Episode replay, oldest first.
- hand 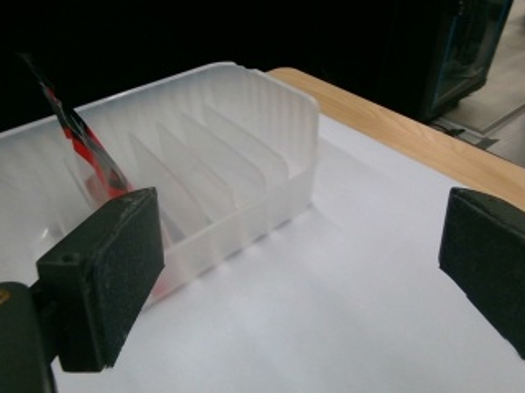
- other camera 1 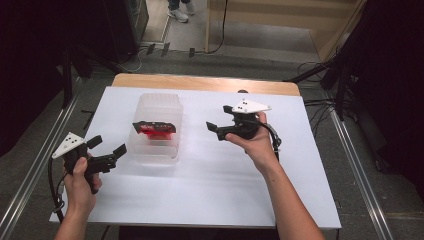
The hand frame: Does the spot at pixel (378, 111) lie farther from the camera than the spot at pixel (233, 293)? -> yes
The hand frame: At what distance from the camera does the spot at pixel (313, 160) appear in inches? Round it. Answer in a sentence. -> The distance between the camera and the spot at pixel (313, 160) comes out to 11 inches.
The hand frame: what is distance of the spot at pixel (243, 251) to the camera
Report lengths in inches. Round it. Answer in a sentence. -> The estimated depth of the spot at pixel (243, 251) from the camera is 11 inches.
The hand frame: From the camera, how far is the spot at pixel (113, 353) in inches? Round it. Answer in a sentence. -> The spot at pixel (113, 353) is at a depth of 3 inches.
